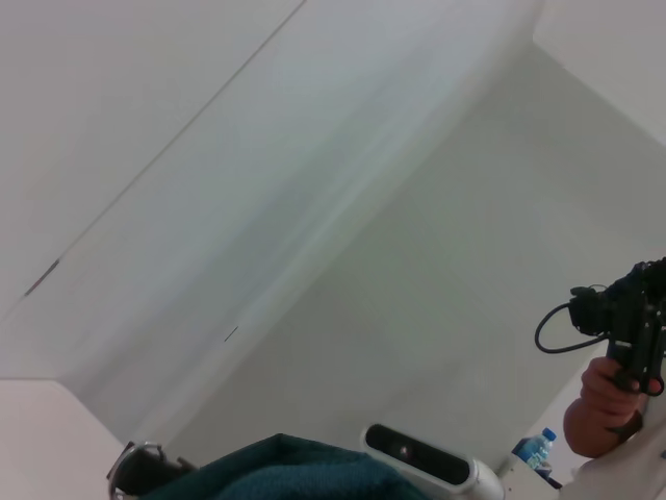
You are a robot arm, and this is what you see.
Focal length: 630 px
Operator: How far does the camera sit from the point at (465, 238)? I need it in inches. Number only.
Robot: 69.4
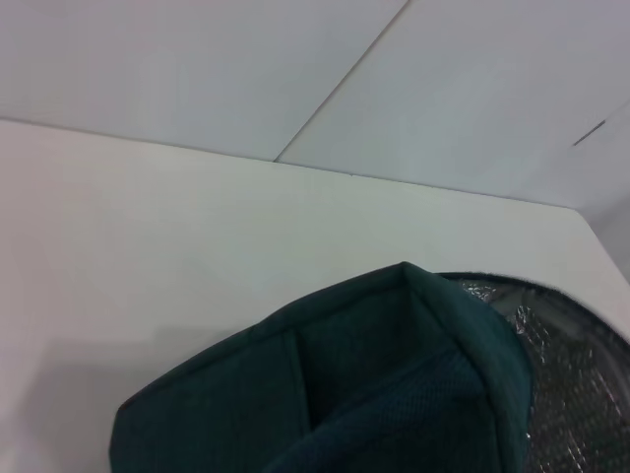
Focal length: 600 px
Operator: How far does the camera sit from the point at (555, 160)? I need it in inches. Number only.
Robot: 28.1
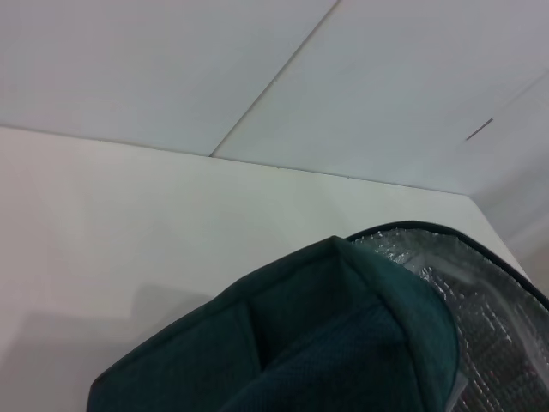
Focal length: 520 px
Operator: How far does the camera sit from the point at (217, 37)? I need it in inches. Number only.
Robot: 14.5
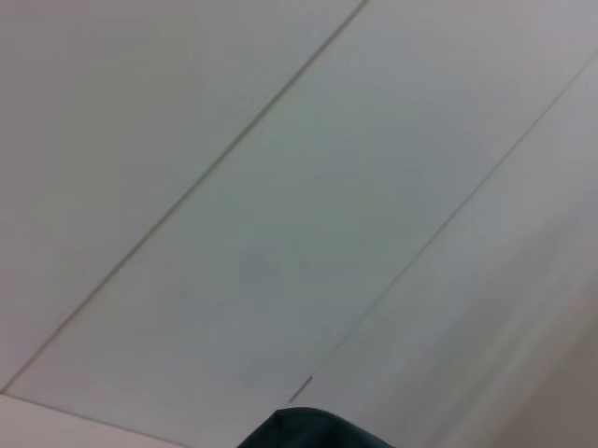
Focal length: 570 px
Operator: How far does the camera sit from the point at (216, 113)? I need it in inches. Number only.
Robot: 17.1
